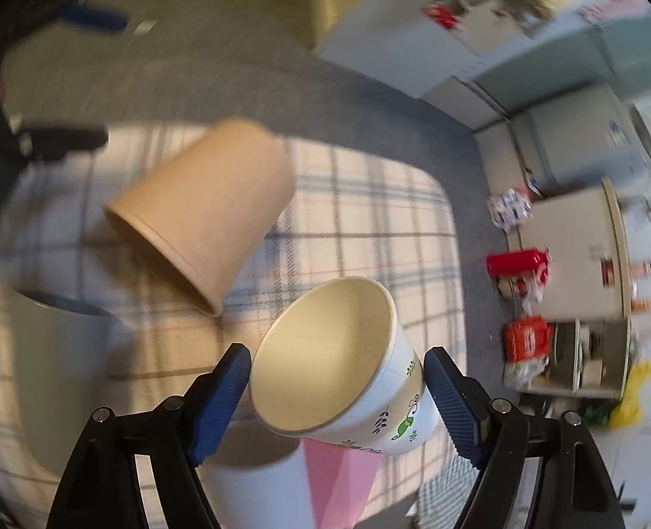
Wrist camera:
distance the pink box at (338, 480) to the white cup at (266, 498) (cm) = 5.3
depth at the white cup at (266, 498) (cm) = 10.8
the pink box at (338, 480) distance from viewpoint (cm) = 14.0
